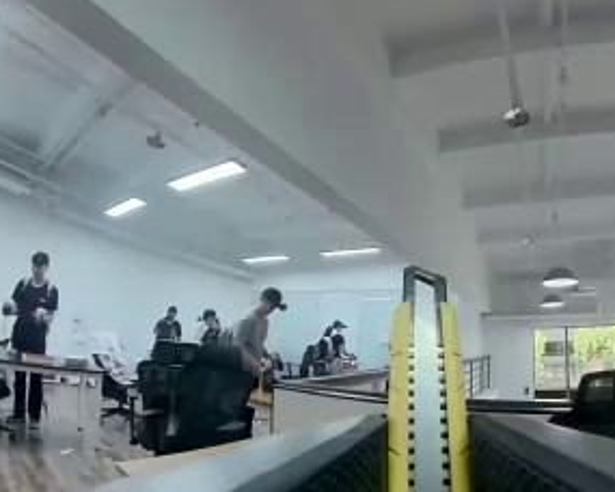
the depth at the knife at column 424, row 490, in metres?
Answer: Approx. 0.084 m.
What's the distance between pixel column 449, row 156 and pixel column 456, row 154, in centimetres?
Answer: Approx. 9.9 cm.
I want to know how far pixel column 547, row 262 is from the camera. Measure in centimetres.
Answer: Approx. 479.9 cm.
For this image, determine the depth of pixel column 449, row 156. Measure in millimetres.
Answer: Approx. 3778 mm.
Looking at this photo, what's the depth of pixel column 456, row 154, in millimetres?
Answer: Approx. 3697 mm.
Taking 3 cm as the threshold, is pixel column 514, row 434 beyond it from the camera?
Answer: Yes.
